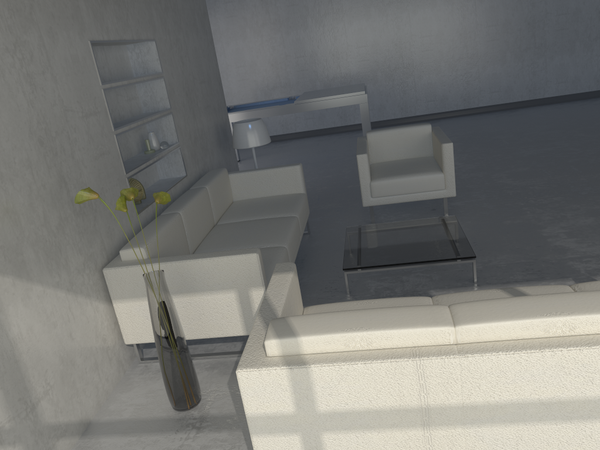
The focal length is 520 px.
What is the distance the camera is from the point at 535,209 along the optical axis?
13.3ft

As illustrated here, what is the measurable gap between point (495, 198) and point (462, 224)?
648 millimetres

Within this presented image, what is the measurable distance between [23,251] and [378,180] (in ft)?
9.07

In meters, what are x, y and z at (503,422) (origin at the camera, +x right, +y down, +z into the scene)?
(0.59, 0.58, 1.51)

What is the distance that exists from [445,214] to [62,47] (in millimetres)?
2986

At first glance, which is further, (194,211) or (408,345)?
(194,211)

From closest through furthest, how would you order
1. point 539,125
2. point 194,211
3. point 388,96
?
1. point 194,211
2. point 539,125
3. point 388,96

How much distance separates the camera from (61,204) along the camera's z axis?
7.75 ft

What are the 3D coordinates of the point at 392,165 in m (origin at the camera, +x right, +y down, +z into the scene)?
(0.80, -0.51, 4.49)

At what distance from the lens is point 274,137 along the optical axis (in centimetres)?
892

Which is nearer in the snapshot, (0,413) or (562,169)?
(0,413)

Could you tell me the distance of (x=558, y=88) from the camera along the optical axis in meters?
8.14

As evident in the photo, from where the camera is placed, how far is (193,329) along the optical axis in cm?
263

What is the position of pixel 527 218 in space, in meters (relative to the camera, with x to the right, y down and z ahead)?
(1.71, -0.05, 3.89)

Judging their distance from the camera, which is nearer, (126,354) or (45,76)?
(45,76)

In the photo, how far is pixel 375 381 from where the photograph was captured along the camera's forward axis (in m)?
1.51

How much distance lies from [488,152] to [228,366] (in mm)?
4464

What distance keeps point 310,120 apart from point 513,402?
300 inches

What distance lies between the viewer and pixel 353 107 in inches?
338

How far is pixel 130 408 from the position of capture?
8.05 ft

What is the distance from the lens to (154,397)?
2.50 metres

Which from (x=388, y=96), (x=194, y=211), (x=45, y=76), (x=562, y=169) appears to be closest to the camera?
(x=45, y=76)

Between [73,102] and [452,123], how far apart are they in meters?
6.54
